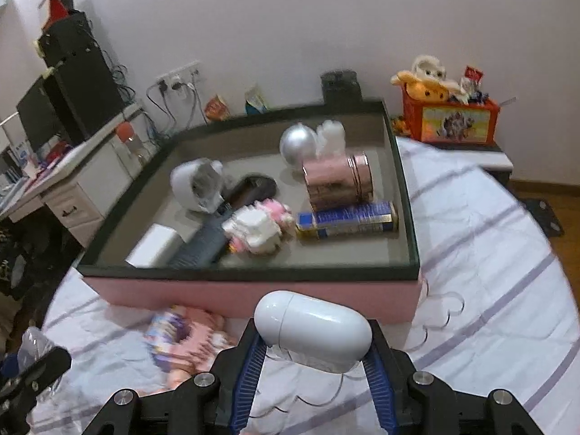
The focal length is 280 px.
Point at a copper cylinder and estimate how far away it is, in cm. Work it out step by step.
Location: (338, 181)
Endpoints: (307, 186), (371, 175)
Size in the image = sqrt((371 - 307)**2 + (186 - 175)**2) = 65 px
Actual size ~ 5.1 cm
Depth = focal length * actual size / size in the image = 280 * 5.1 / 65 = 22.0 cm
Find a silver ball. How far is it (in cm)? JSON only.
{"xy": [297, 144], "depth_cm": 25.9}
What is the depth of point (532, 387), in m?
0.118
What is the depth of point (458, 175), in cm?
24.6
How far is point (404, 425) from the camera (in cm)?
6.0
